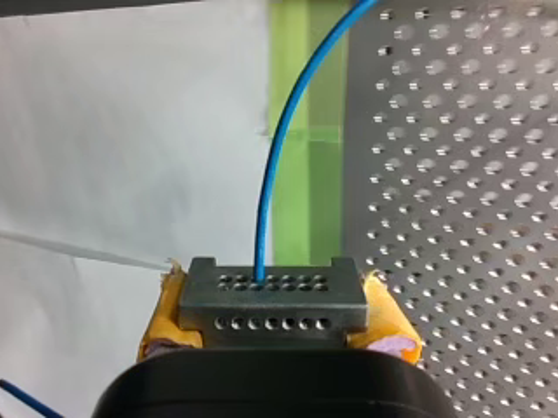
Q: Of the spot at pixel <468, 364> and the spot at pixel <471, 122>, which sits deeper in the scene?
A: the spot at pixel <468, 364>
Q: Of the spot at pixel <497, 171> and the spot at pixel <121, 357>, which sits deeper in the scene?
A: the spot at pixel <121, 357>
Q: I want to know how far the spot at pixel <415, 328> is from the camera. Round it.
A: 15 in
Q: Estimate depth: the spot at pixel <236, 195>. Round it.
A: 15 in
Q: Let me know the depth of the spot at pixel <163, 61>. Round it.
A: 14 in
